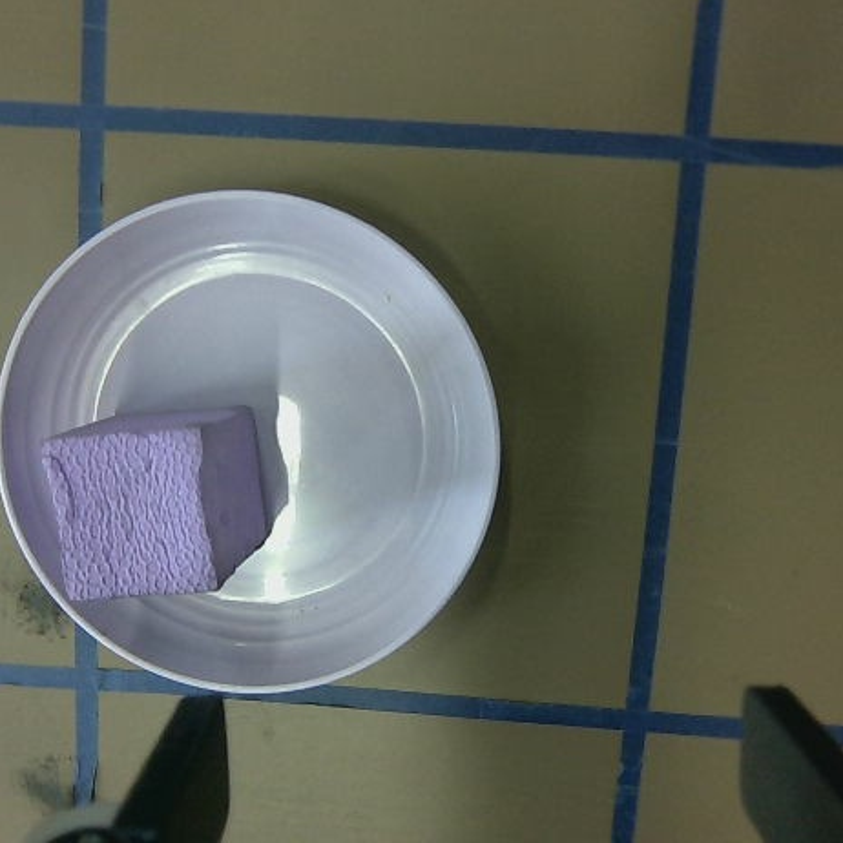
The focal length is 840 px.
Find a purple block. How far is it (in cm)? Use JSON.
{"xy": [154, 491], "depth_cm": 28.6}
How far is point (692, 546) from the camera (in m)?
0.350
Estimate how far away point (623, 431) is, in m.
0.346
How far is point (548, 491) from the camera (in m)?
0.350
